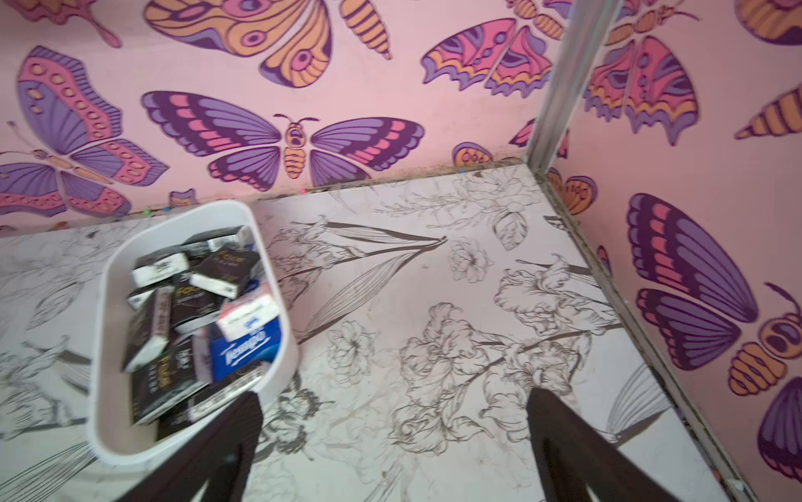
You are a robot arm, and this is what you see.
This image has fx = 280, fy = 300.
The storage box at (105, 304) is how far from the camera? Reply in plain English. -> Depth: 0.285 m.
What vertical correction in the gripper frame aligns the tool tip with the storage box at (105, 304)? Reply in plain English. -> The gripper should go 0.089 m down.
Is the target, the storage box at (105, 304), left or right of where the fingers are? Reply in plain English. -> Looks like left.
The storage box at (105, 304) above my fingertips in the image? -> Yes.
